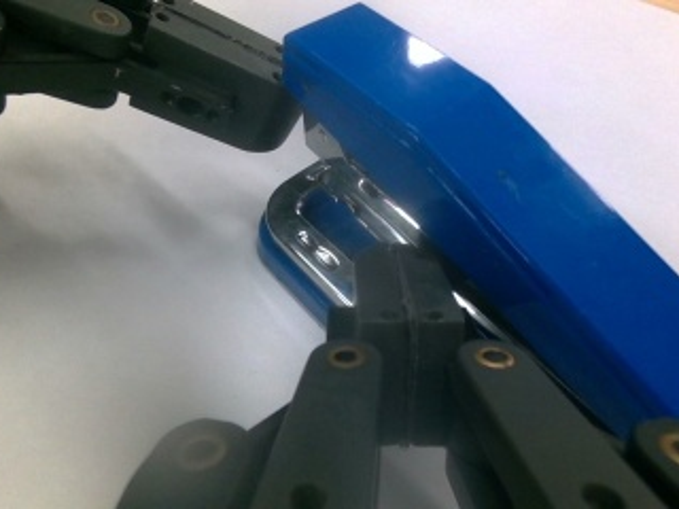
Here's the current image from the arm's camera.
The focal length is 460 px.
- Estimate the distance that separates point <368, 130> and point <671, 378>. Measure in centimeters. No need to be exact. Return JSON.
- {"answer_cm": 7}
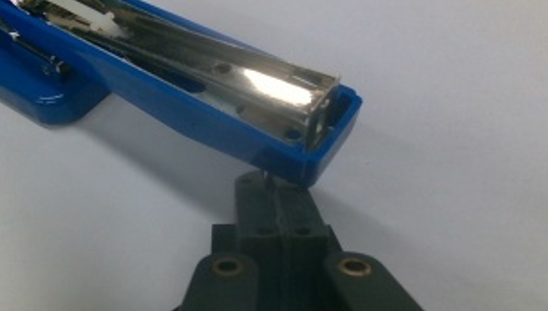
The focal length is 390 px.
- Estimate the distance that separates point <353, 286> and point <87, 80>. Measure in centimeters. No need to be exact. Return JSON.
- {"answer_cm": 11}
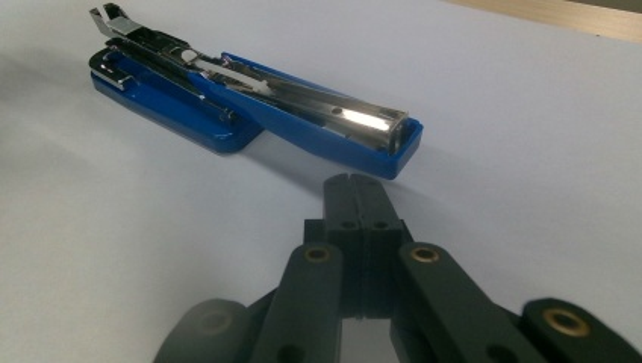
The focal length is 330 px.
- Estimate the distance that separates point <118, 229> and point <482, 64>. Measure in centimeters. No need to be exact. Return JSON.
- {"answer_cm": 22}
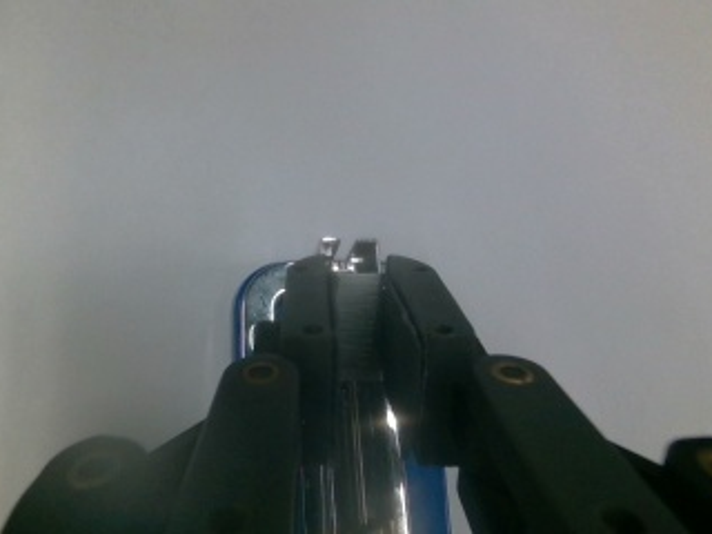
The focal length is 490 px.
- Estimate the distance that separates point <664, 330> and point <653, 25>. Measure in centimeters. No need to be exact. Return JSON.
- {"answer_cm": 14}
